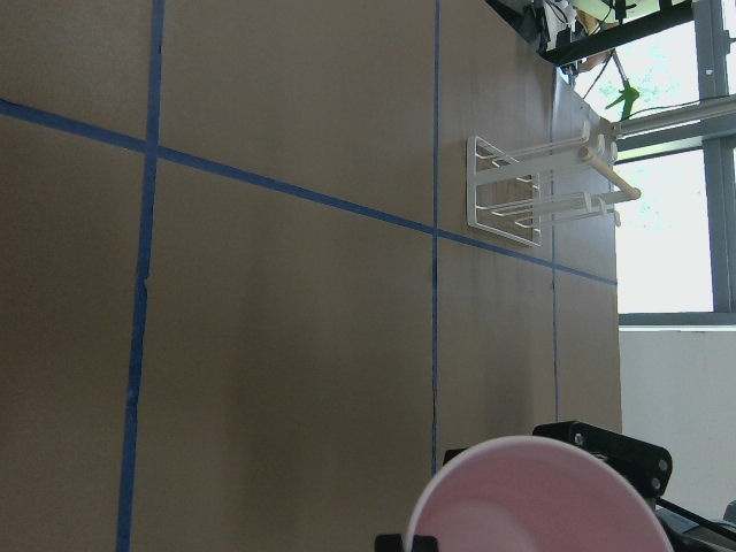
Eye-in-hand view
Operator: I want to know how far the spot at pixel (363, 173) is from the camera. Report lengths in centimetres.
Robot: 60.3 centimetres
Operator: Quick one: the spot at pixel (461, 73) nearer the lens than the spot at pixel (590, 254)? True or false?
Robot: True
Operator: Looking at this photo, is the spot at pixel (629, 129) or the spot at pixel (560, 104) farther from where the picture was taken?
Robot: The spot at pixel (629, 129)
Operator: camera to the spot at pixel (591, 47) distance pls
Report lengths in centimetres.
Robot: 113.0 centimetres
